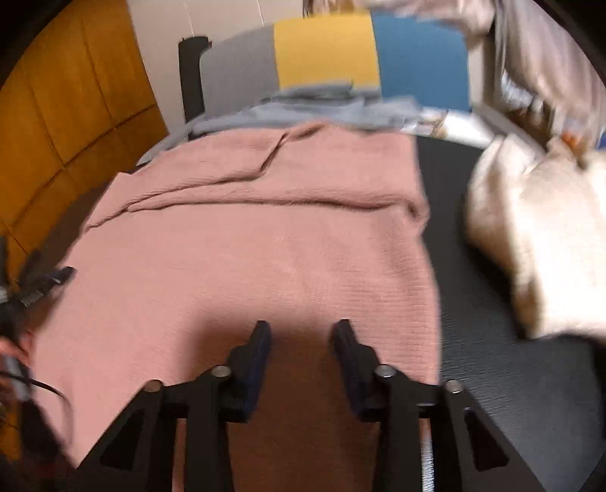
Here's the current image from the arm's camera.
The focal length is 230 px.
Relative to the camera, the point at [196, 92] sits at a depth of 77.9 centimetres.
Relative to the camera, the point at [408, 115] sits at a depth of 52.8 centimetres.
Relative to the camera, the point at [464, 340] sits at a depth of 12.2 centimetres.
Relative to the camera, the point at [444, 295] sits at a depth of 14.7 centimetres.
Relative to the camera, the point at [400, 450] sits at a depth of 4.2 centimetres.
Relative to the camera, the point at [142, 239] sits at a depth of 19.9 centimetres.
